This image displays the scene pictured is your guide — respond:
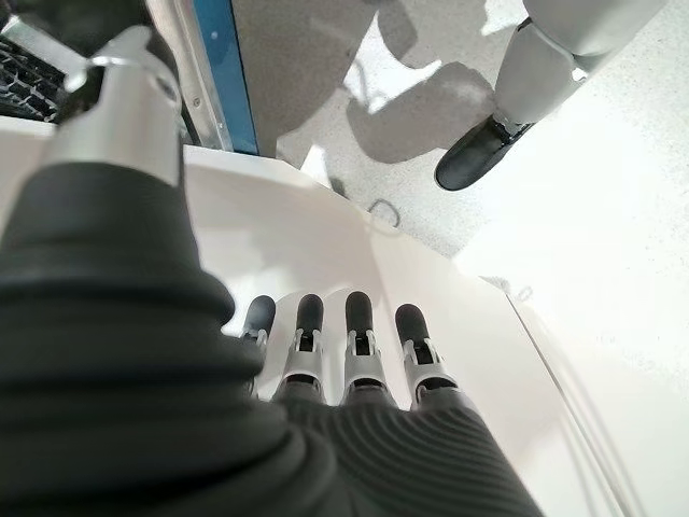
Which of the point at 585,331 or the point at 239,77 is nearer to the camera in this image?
the point at 239,77

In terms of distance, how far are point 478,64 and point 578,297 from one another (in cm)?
38.5

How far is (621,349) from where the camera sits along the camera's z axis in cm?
51.9

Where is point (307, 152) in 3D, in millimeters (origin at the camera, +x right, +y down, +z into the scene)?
(-26, -159, 616)

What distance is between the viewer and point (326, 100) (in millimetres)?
594

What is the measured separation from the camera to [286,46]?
60.5 cm

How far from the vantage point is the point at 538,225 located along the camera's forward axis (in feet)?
1.724

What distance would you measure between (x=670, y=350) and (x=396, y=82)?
569mm

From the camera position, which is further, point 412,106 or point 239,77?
point 412,106

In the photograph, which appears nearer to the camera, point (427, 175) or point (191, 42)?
point (191, 42)

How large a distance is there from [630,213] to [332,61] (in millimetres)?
507

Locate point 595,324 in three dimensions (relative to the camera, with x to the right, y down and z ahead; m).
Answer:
(0.416, 0.130, 0.524)

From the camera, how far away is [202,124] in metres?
0.387

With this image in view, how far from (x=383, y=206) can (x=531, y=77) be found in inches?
11.86

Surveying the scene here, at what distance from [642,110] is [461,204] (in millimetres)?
253

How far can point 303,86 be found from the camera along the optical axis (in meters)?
0.604

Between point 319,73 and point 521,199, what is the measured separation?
391 millimetres

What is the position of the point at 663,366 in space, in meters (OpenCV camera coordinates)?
(0.500, 0.187, 0.504)

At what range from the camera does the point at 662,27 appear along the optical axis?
44.9 centimetres

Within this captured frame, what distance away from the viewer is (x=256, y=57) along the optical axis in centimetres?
62.5

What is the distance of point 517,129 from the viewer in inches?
18.43
